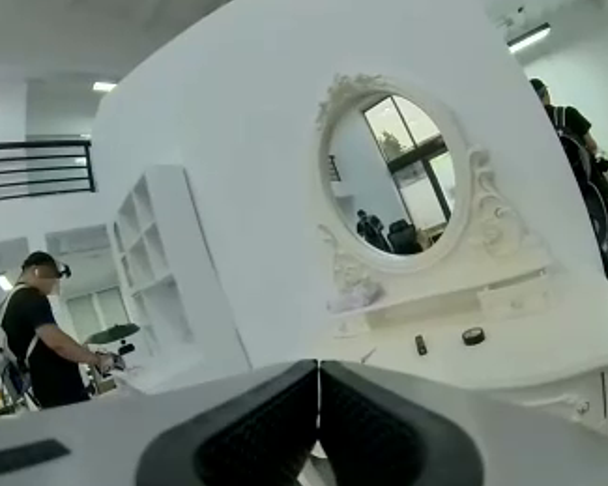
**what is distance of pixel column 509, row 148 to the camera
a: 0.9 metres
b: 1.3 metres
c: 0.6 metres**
c

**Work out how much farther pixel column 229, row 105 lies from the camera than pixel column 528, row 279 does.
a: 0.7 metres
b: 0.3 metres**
a

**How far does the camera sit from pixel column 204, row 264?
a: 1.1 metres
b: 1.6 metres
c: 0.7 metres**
b

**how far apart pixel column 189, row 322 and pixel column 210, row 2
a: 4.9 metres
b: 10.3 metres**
a

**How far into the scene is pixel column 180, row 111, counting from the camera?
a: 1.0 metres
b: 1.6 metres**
b

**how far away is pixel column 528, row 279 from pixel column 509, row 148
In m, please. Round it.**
0.4 metres

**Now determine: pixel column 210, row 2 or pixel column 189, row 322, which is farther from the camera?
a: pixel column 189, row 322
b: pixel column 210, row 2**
b

